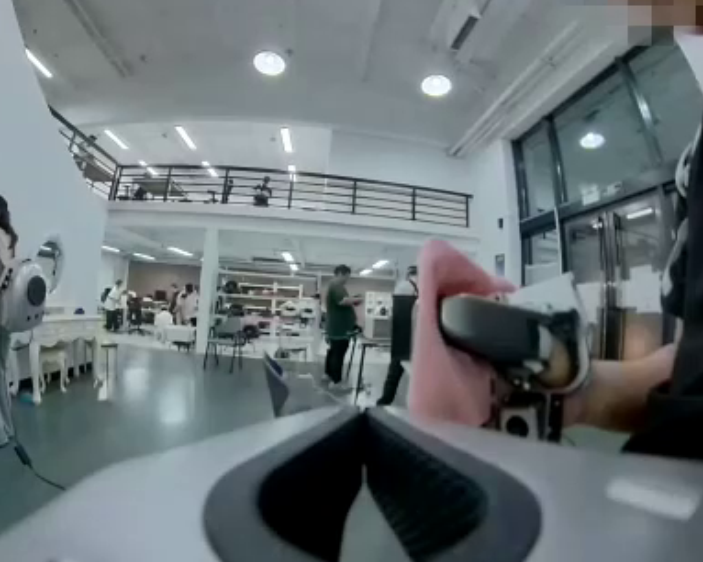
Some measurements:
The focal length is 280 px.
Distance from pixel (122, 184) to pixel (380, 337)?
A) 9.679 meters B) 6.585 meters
B
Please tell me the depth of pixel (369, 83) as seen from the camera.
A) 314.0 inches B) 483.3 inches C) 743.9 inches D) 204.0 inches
D
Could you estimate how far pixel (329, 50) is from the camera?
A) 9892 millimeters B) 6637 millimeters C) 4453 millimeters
C
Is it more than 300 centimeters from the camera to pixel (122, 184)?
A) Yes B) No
A
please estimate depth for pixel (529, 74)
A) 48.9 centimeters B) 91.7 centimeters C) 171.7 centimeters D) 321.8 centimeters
D
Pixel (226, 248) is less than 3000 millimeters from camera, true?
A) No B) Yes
A
